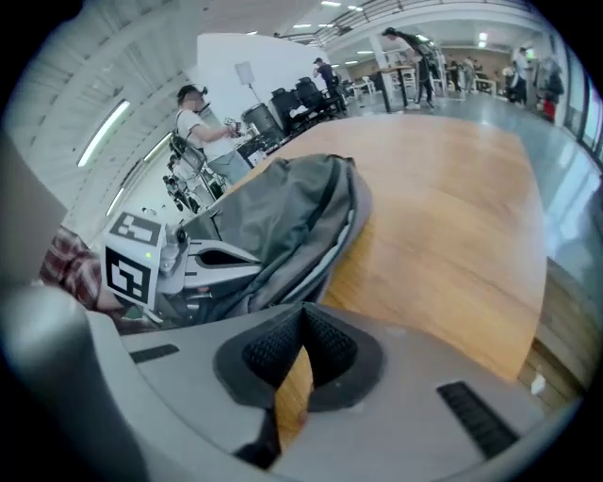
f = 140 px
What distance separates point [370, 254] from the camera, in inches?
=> 6.8 in
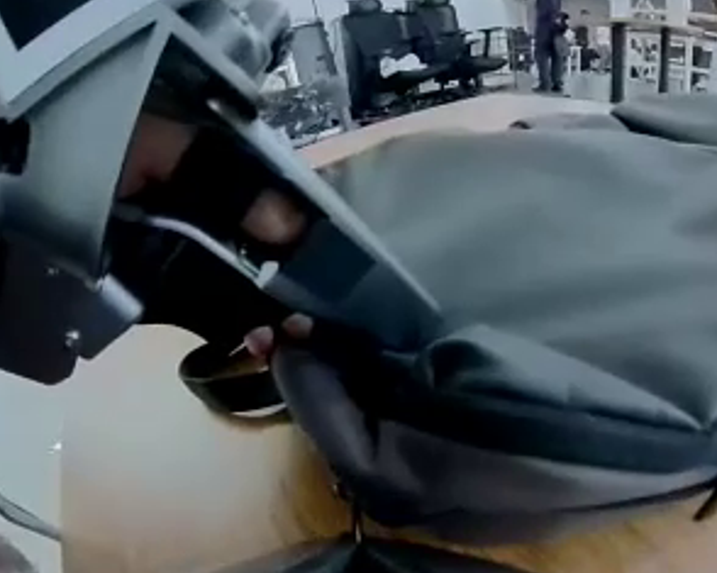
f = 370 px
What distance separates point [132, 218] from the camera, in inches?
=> 3.5 in
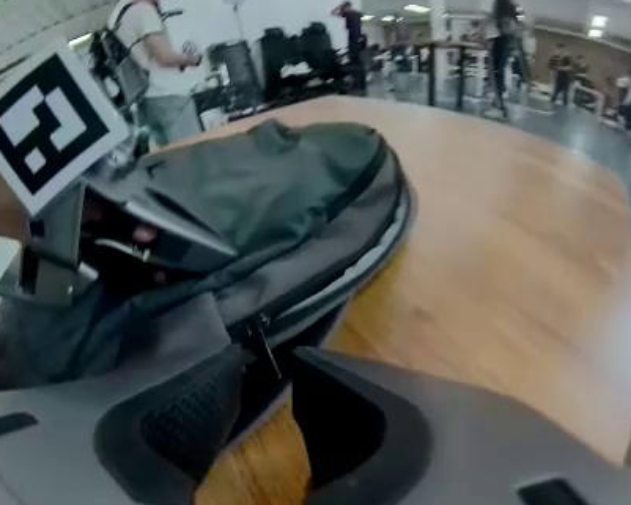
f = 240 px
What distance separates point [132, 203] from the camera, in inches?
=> 4.0 in
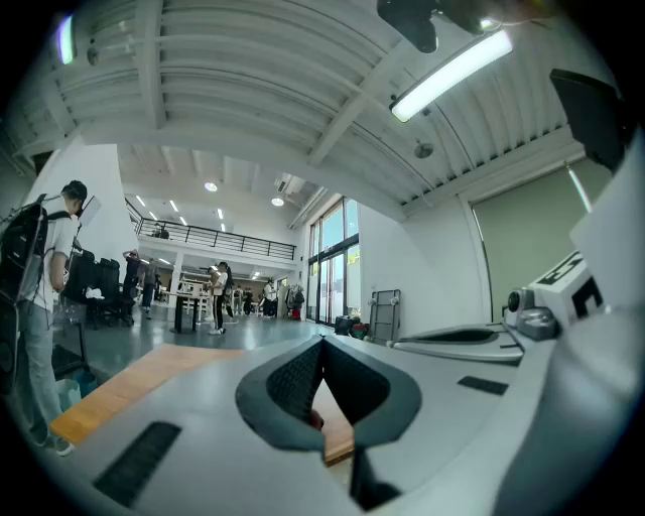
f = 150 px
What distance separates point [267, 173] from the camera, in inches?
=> 164.2 in
